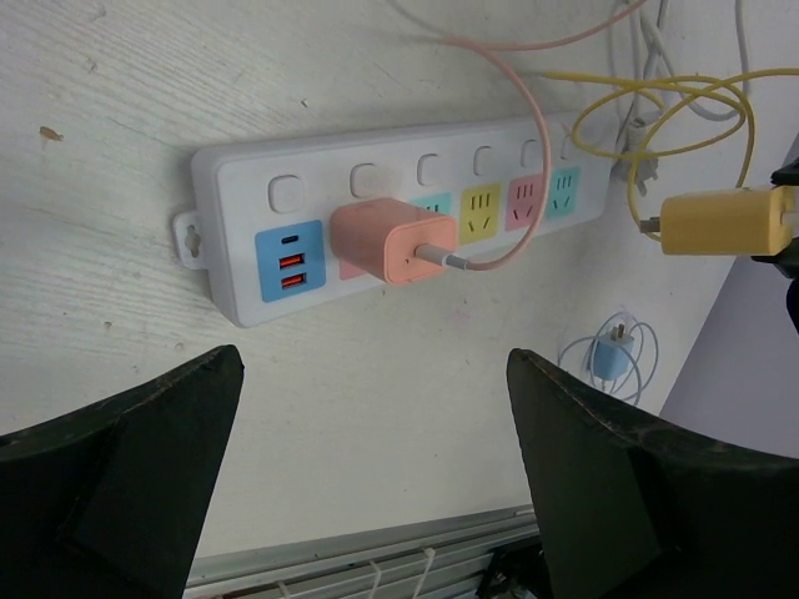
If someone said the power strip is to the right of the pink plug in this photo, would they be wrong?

yes

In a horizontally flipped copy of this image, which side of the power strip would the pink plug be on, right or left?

left

